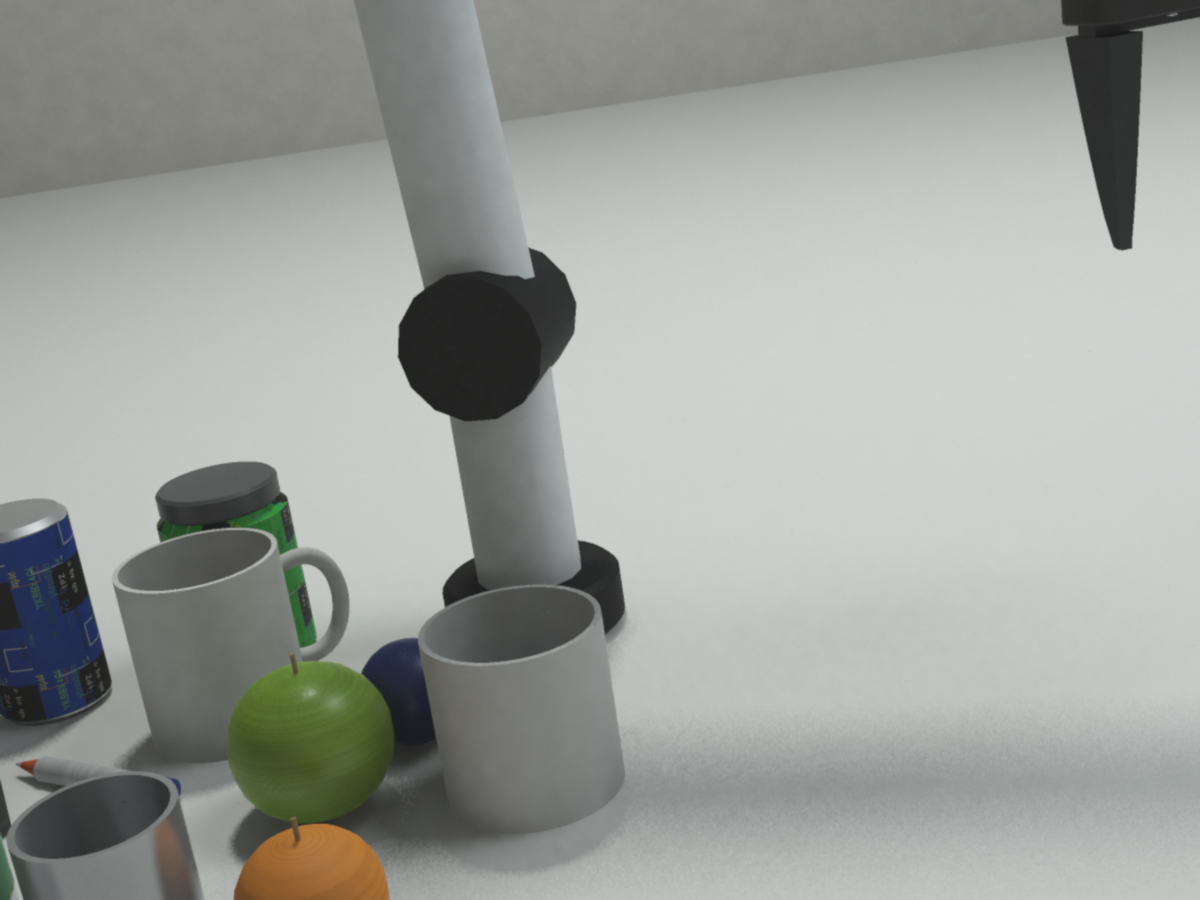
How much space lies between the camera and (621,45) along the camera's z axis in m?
3.76

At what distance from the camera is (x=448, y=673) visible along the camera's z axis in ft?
2.35

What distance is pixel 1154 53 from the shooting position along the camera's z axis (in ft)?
10.79

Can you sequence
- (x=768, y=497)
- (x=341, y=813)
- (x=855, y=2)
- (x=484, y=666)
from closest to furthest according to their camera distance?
(x=484, y=666)
(x=341, y=813)
(x=768, y=497)
(x=855, y=2)

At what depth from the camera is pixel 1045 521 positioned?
1.00 metres

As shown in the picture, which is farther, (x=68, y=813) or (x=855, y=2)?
(x=855, y=2)

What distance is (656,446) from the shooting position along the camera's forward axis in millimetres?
1253

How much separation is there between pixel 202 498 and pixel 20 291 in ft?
5.41

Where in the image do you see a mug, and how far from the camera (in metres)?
(213, 629), 0.822 metres

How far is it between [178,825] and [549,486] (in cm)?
33.8

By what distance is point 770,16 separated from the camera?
148.98 inches

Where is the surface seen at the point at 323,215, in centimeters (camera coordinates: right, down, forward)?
(-48.3, -41.0, 271.1)

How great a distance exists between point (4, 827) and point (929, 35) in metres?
3.47

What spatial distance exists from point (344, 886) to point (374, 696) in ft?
0.48

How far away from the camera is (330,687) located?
74.8 cm

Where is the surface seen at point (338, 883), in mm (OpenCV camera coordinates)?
(-106, 175, 627)

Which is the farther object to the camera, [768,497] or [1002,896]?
[768,497]

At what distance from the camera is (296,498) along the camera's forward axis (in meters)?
1.25
